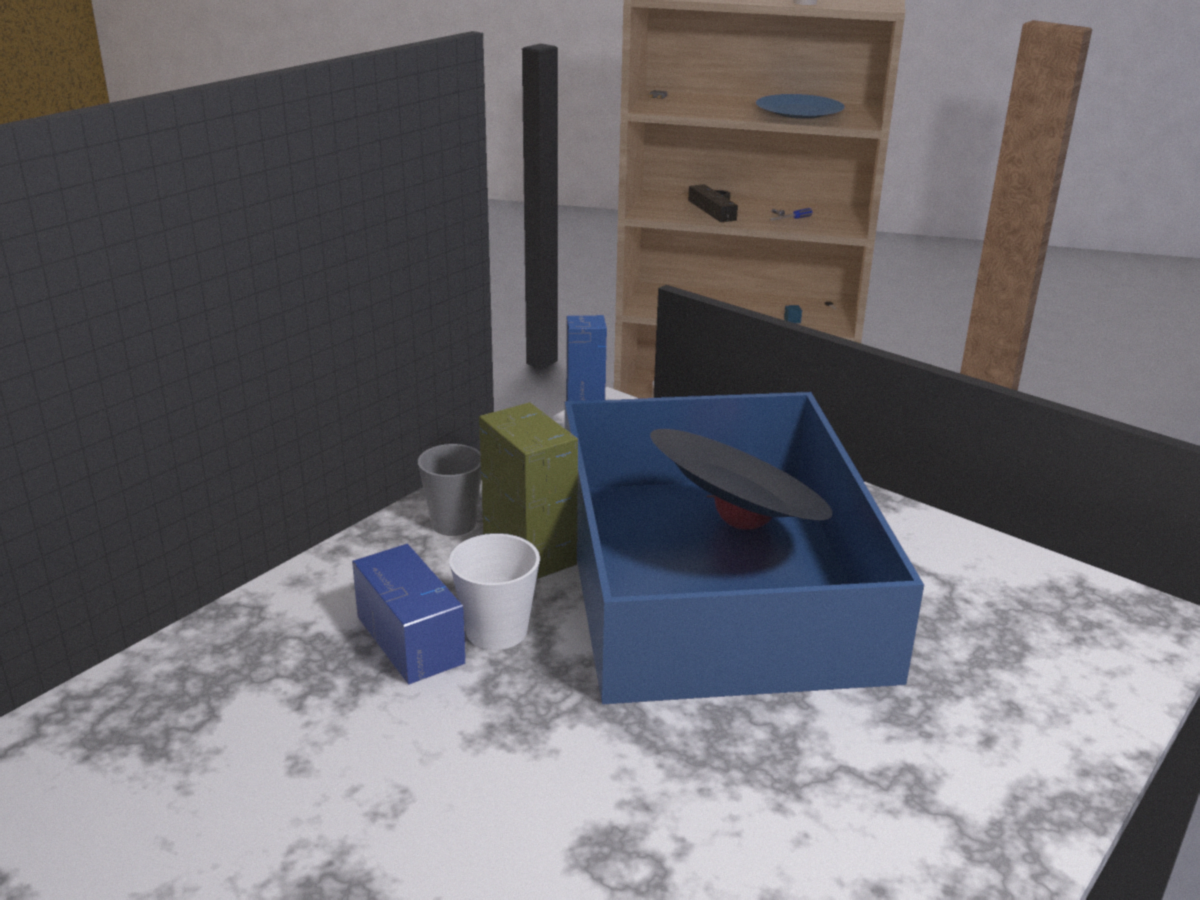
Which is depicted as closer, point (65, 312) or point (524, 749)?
point (524, 749)

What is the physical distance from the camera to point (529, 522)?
4.240ft

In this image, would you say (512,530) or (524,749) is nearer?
(524,749)

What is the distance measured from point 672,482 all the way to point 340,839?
0.651 metres

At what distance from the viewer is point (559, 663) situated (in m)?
1.211

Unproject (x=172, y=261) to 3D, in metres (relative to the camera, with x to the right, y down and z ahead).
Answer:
(-0.489, -0.216, 1.393)

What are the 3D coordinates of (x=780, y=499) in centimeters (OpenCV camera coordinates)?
(19.8, 5.4, 133.7)

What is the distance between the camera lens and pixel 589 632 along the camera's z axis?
4.117 ft

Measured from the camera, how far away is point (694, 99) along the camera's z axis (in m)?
3.010

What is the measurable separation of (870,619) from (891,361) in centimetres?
54.1

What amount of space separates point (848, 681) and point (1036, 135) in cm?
214.0

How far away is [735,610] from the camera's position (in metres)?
1.122

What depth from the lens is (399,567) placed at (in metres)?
1.225

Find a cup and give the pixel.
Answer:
[451, 491]

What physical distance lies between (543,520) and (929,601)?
425 millimetres

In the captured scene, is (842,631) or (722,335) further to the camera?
(722,335)

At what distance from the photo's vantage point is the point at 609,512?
4.763 feet

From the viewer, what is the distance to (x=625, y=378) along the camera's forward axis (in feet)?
10.831
